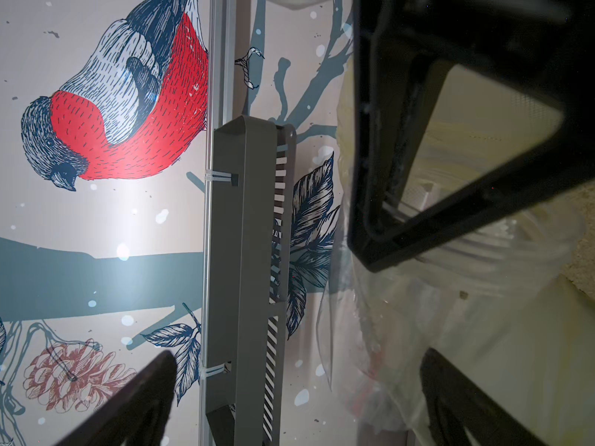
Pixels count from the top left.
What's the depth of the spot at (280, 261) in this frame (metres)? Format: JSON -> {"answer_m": 0.294}
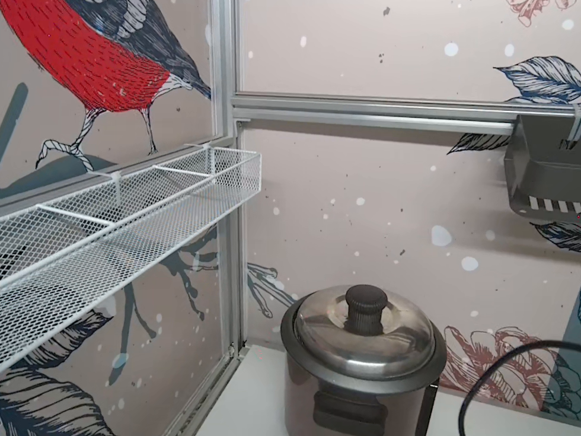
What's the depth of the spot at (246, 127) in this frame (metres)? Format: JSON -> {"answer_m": 0.682}
